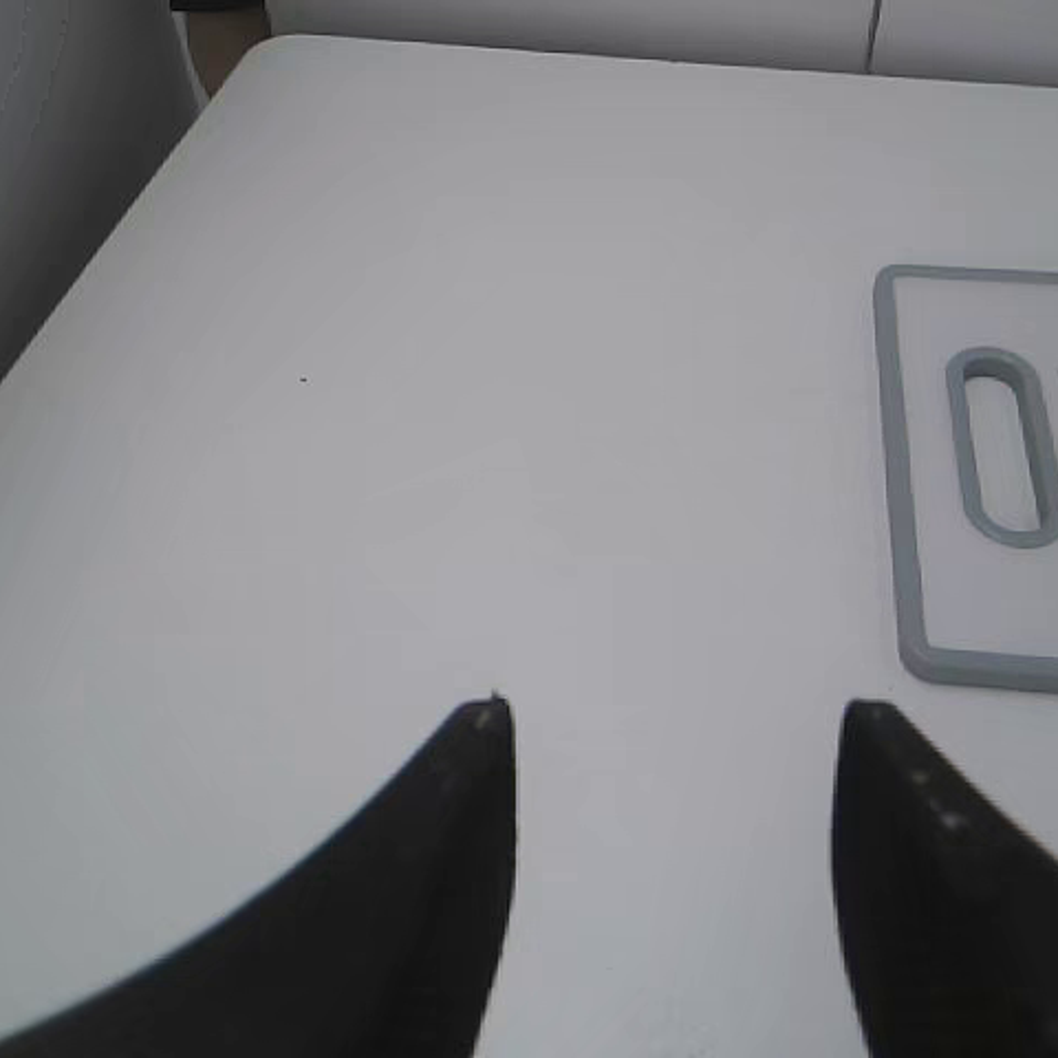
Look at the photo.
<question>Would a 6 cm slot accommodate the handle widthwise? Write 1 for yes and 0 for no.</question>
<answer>1</answer>
